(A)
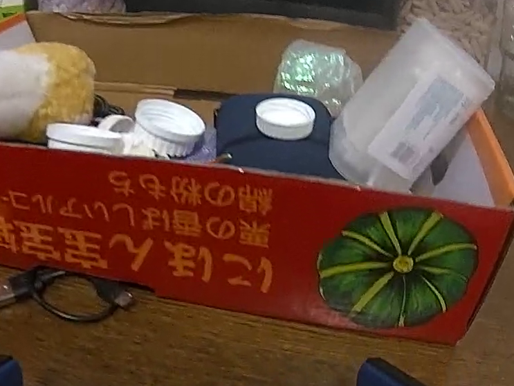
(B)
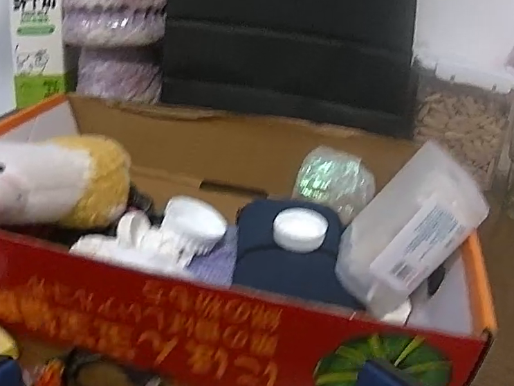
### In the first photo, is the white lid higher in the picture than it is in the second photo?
yes

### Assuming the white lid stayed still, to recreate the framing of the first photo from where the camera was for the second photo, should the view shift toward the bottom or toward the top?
toward the bottom

